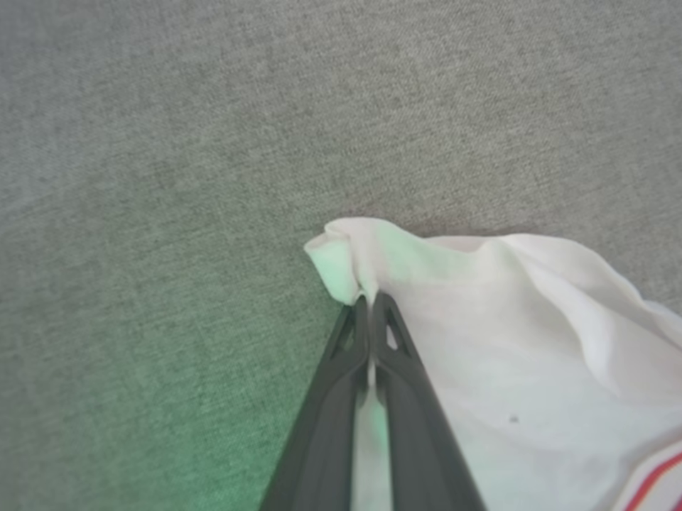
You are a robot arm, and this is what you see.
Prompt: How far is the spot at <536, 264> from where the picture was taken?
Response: ~9.4 centimeters.

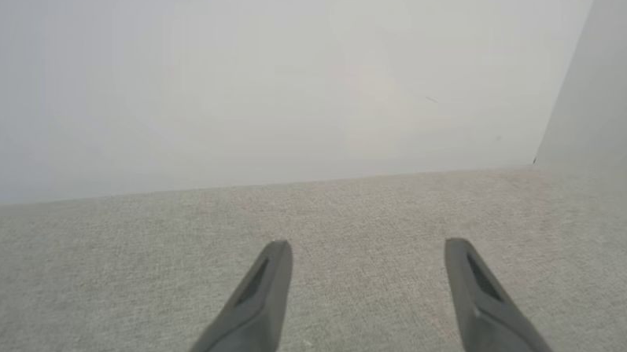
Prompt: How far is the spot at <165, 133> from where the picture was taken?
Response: ~47.8 centimeters.

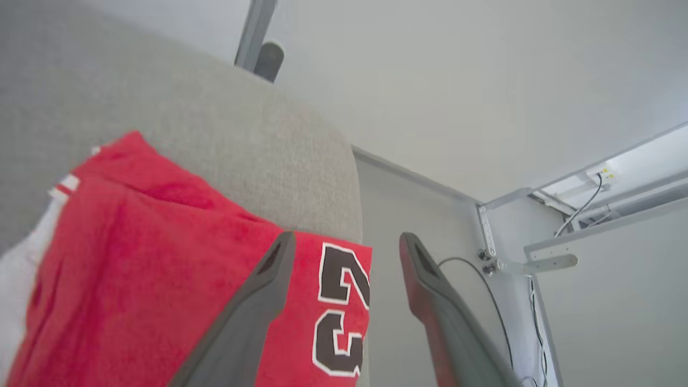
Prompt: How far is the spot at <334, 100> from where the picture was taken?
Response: ~59.5 centimeters.

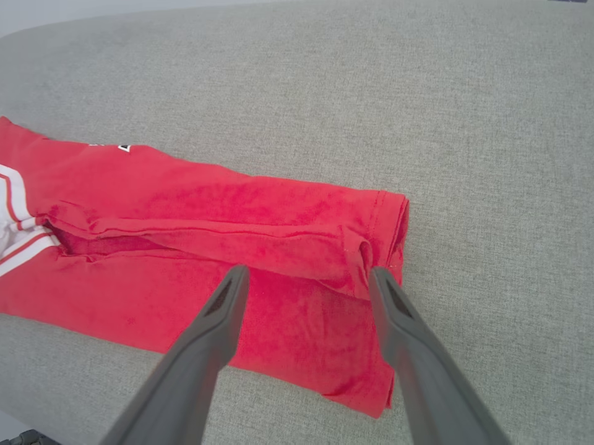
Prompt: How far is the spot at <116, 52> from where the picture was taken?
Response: ~36.8 centimeters.

